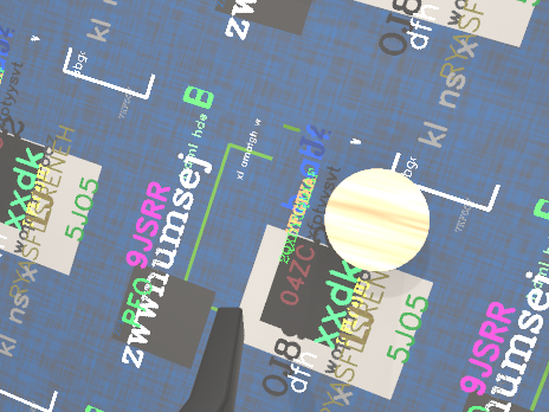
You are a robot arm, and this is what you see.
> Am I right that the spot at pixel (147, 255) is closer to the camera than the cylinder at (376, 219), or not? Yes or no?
no
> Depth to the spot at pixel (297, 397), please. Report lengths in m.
0.183 meters
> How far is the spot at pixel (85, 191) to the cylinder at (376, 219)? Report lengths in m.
0.138 meters
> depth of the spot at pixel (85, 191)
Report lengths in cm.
19.4 centimeters
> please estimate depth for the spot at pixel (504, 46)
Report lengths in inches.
6.5 inches
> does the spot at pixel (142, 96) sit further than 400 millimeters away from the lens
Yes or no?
no
